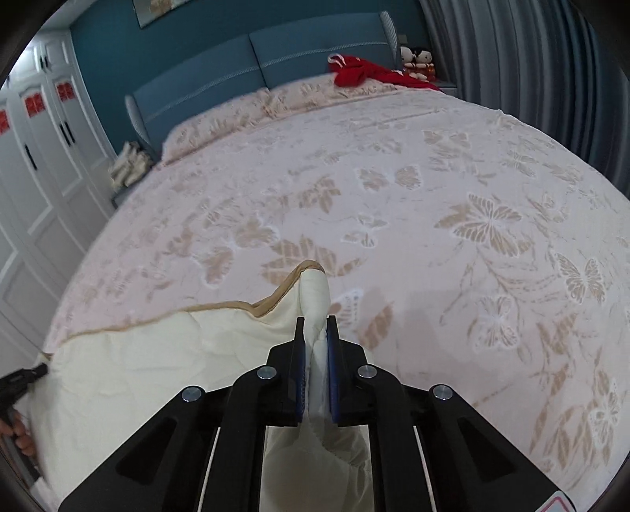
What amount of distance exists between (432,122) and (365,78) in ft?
2.354

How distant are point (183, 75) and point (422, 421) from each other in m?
1.908

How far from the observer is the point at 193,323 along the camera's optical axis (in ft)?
0.855

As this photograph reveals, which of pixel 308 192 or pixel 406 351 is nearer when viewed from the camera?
pixel 406 351

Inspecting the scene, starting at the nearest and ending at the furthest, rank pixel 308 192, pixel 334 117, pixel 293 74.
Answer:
pixel 308 192, pixel 334 117, pixel 293 74

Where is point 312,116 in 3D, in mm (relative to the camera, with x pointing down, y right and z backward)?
(-631, -17, -905)

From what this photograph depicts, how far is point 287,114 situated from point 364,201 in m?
0.958

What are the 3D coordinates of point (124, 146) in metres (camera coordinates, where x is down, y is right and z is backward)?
(-0.962, -1.562, -1.350)

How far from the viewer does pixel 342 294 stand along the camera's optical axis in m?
0.264

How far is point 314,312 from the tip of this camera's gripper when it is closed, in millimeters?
11

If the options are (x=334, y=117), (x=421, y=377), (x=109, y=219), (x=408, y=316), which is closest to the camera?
(x=421, y=377)

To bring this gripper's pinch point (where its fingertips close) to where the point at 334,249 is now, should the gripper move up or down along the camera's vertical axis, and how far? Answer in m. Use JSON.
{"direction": "up", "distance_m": 0.057}

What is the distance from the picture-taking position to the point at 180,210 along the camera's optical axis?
22.30 inches

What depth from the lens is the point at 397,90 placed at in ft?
3.318

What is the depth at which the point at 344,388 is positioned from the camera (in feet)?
0.237

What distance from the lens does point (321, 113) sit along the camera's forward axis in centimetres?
92.2

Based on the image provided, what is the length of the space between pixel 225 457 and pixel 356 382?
0.048 m

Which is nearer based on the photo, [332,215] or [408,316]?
[408,316]

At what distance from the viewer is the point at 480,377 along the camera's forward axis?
0.160m

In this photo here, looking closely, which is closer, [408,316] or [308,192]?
[408,316]

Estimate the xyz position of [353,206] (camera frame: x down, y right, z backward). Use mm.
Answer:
(-92, 58, -372)

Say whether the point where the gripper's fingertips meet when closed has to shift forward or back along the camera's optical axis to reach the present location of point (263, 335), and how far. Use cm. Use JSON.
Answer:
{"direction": "forward", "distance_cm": 9.5}

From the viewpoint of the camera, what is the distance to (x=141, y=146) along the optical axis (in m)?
1.377

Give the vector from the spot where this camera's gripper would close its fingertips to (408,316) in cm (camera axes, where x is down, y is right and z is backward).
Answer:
(1.4, 9.0, -9.6)

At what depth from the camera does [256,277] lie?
12.45 inches

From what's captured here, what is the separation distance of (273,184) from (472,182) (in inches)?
15.69

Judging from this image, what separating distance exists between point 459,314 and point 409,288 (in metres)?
0.062
